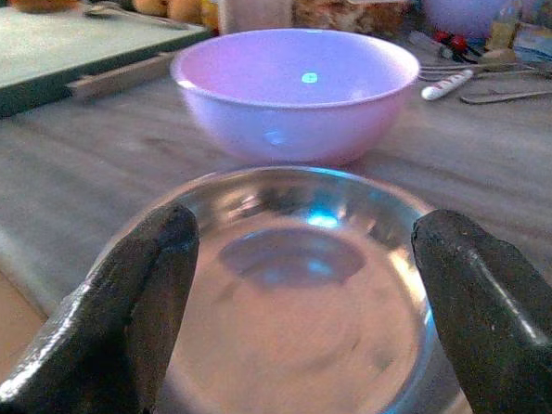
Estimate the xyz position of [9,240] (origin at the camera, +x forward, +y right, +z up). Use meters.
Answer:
(0.196, -0.139, -0.018)

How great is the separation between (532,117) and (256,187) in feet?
0.826

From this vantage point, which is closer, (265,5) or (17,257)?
(17,257)

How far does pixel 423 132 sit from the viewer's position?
0.960ft

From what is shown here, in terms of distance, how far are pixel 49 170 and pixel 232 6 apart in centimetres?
27.0

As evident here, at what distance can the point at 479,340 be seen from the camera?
6.9cm

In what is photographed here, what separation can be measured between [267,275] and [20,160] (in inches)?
8.04

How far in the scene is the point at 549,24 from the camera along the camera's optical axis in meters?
0.434

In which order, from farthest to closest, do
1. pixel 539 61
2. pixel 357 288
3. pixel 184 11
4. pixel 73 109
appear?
pixel 184 11, pixel 539 61, pixel 73 109, pixel 357 288

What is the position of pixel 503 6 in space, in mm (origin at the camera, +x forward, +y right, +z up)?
(419, 257, 227)

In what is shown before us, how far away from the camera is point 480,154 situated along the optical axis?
0.854 ft

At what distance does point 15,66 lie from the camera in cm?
37.3

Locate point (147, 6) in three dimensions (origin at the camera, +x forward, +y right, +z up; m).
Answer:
(0.558, -0.193, 0.301)

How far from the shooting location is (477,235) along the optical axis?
7.8cm

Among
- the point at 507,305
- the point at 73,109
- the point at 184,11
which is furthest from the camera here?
the point at 184,11

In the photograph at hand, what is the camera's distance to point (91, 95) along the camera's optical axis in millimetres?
344

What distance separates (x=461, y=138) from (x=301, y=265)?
180 millimetres

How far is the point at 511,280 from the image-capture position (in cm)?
6.4

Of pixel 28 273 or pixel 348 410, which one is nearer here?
pixel 348 410

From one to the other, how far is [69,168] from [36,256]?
0.280ft

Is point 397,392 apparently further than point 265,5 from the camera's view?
No

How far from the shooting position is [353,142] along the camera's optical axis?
0.211m

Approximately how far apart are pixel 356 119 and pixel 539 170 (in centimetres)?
13.8
